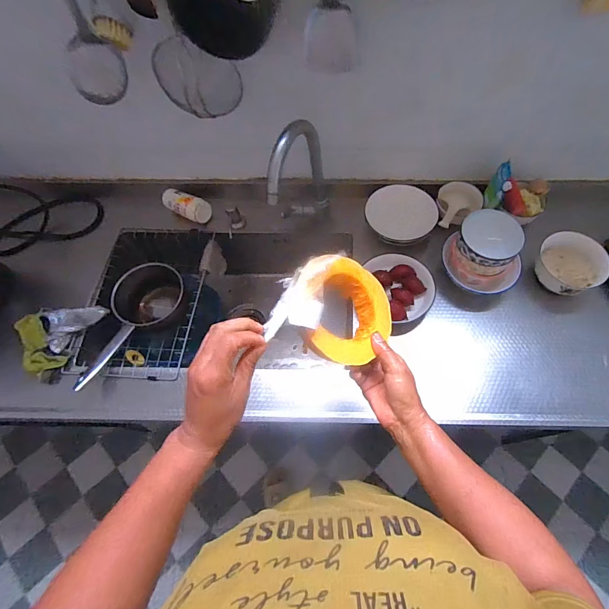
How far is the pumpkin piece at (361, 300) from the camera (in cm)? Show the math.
Edge pixels: (346, 257), (346, 367)
Actual size ≈ 14.3 cm
Apparent size = 367 - 257 = 110 px
Focal length ≈ 350 px
Distance = focal length * actual size / apparent size = 350 * 14.3 / 110 = 45.5 cm
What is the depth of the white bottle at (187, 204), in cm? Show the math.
Edge pixels: (162, 194), (212, 217)
Actual size ≈ 13.9 cm
Apparent size = sqrt((212 - 162)^2 + (217 - 194)^2) = 55 px
Distance = focal length * actual size / apparent size = 350 * 13.9 / 55 = 88.5 cm
